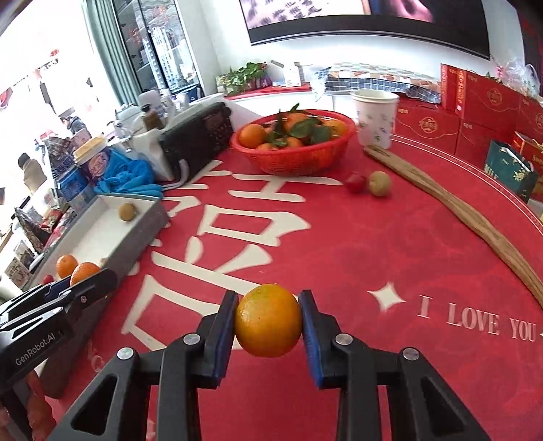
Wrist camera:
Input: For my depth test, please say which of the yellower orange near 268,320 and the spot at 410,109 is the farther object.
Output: spot at 410,109
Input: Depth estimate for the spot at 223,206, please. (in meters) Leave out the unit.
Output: 0.27
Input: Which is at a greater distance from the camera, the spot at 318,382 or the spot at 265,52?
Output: spot at 265,52
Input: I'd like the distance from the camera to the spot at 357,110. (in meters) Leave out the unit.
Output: 0.28
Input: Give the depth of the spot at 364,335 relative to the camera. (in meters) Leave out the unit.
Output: 0.13
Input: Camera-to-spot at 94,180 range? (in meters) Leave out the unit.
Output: 0.34
